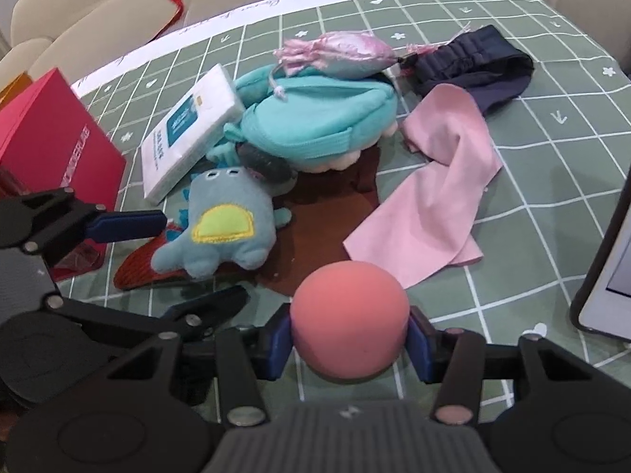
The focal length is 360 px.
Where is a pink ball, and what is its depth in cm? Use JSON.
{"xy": [350, 321], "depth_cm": 12.5}
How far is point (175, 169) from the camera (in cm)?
22.2
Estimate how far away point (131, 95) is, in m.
0.339
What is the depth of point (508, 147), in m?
0.216
